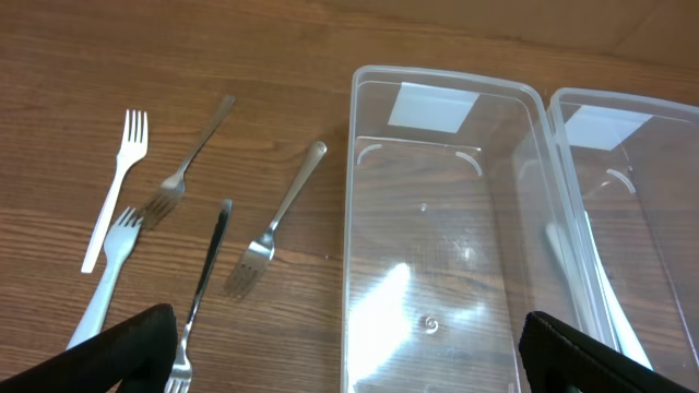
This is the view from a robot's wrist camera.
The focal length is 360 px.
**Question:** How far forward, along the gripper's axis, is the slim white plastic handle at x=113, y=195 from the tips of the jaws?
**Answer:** Roughly 9.5 inches

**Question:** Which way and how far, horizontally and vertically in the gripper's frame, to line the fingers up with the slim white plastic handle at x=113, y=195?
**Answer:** Left 9.3 inches / down 3.1 inches

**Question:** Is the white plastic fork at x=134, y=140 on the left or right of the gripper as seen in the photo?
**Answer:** Left

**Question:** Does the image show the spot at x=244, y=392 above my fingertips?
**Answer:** No

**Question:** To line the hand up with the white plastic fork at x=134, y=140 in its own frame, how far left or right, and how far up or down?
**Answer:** Left 9.1 inches / down 1.5 inches

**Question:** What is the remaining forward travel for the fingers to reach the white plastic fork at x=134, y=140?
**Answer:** Roughly 11.6 inches

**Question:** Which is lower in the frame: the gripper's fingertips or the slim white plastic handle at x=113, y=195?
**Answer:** The gripper's fingertips

